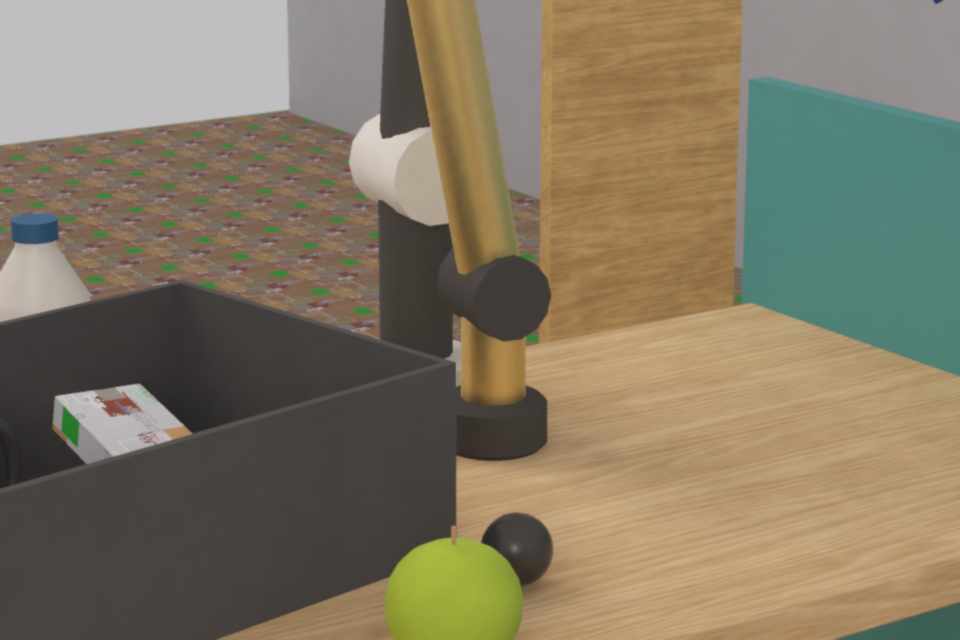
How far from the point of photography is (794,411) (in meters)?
1.732

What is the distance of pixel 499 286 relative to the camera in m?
1.598

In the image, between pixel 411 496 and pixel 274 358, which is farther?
pixel 274 358

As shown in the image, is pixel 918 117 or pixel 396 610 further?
pixel 918 117

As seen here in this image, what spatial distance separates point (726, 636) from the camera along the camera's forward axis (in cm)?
136.9

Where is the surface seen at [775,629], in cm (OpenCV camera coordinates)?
(16.8, 17.6, 139.0)

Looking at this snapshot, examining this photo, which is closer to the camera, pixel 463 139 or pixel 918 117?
pixel 463 139

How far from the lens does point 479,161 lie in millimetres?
1579

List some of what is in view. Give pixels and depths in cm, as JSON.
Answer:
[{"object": "ball", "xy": [521, 544], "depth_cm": 139.7}]

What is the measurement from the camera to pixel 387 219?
1704mm

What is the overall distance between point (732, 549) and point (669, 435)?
0.702 ft

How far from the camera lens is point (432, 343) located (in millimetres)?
1723

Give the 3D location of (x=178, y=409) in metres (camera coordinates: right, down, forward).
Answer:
(-0.201, 0.060, 1.627)

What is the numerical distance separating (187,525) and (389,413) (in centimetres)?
15.1

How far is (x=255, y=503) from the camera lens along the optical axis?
1.346 m

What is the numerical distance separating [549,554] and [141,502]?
0.252 m

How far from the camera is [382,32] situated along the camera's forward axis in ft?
20.384

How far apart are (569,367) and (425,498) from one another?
40.9cm
